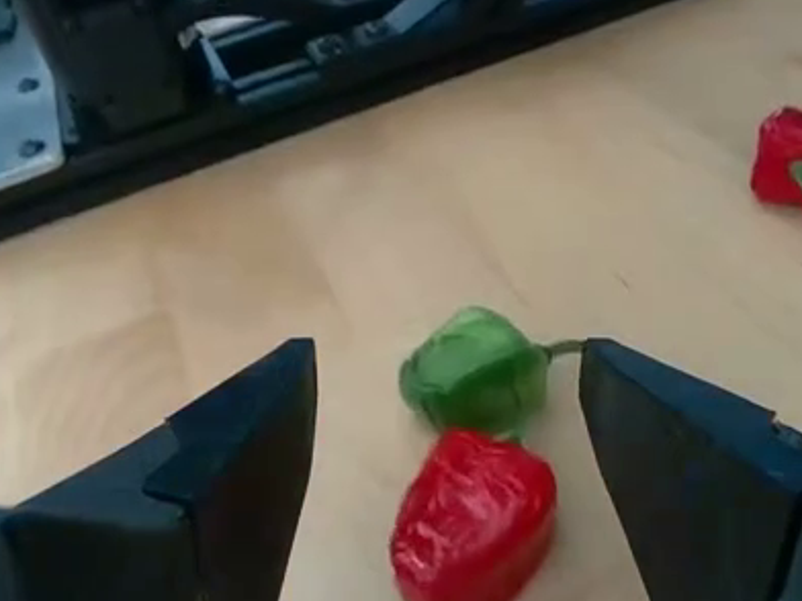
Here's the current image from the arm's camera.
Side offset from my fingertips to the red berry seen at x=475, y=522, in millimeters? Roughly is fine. In the left-right direction, the red berry seen at x=475, y=522 is displaced from the claw by 4 millimetres right.
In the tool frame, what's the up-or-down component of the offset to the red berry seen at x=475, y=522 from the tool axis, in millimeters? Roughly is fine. According to the wrist camera, the red berry seen at x=475, y=522 sits relative to the claw's center line at 26 millimetres down.
